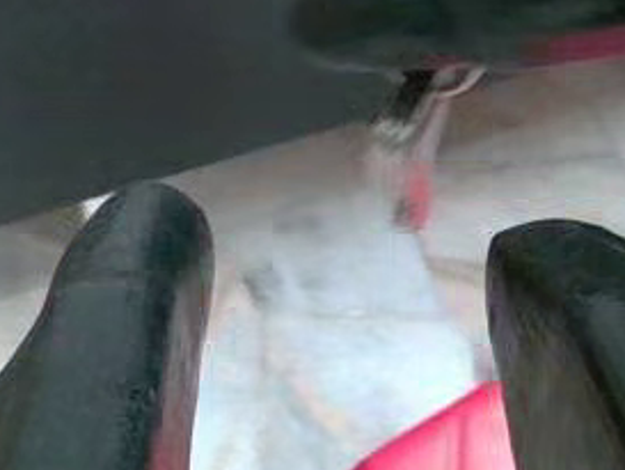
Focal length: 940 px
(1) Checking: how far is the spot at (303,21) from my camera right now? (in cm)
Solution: about 14.2 centimeters
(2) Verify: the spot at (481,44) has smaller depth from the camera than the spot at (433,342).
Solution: yes
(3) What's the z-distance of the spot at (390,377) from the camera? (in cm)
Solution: about 99.0 centimeters
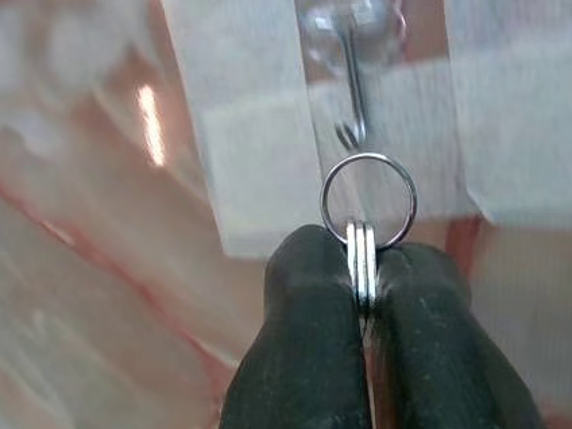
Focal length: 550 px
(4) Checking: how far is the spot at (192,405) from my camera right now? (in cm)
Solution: about 18.7 centimeters
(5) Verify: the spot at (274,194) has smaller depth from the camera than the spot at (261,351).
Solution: no
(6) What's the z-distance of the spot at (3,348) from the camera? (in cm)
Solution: about 22.5 centimeters
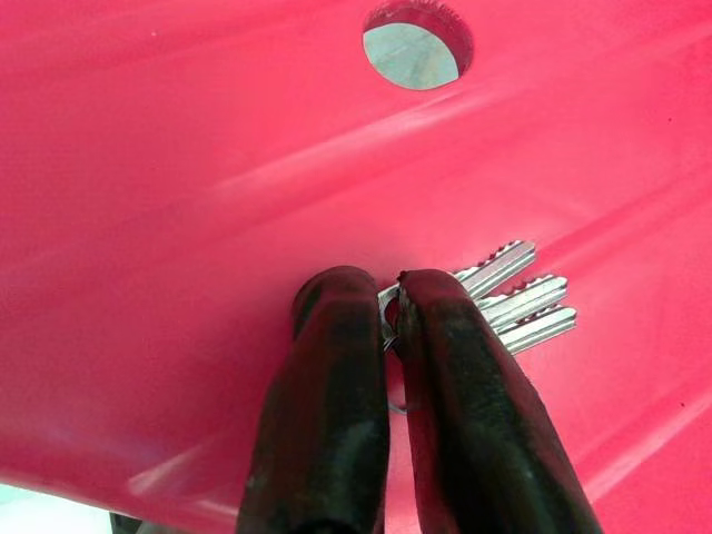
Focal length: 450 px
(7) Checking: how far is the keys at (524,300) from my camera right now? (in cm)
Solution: about 11.1 centimeters
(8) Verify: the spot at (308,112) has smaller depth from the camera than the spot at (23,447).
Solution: no
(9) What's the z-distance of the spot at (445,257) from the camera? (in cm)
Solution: about 11.0 centimeters
